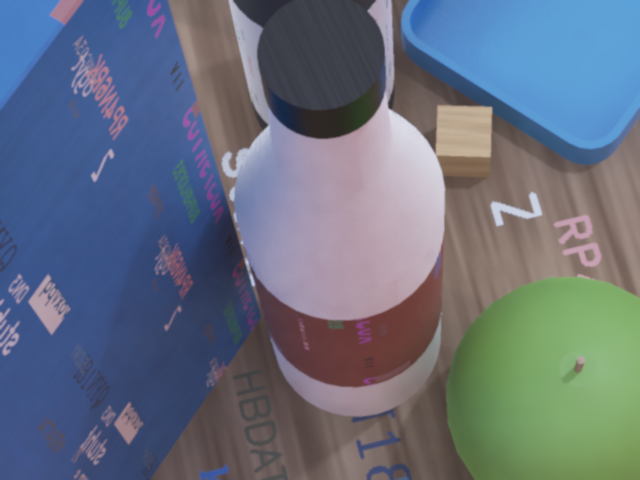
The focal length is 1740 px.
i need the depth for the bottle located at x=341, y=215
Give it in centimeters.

The bottle located at x=341, y=215 sits 45.7cm from the camera.

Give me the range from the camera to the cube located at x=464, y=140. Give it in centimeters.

The estimated depth of the cube located at x=464, y=140 from the camera is 62.6cm.

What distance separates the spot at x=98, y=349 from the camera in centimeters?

In camera coordinates, the spot at x=98, y=349 has a depth of 48.5cm.

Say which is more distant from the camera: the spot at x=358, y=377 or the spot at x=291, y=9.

Between the spot at x=358, y=377 and the spot at x=291, y=9, the more distant from the lens is the spot at x=358, y=377.

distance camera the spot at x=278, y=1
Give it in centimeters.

The spot at x=278, y=1 sits 53.4cm from the camera.

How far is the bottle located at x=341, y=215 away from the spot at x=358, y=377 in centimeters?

Taking depth into account, the bottle located at x=341, y=215 and the spot at x=358, y=377 are 11.9cm apart.

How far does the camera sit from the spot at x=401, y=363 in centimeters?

The depth of the spot at x=401, y=363 is 56.6cm.

